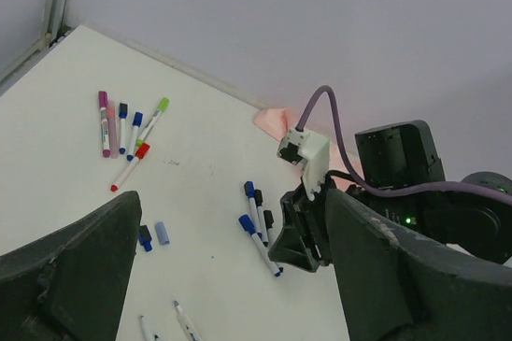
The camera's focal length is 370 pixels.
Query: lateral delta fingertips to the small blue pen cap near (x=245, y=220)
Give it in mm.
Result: 16 millimeters right
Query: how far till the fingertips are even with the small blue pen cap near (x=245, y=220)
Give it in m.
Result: 0.194 meters
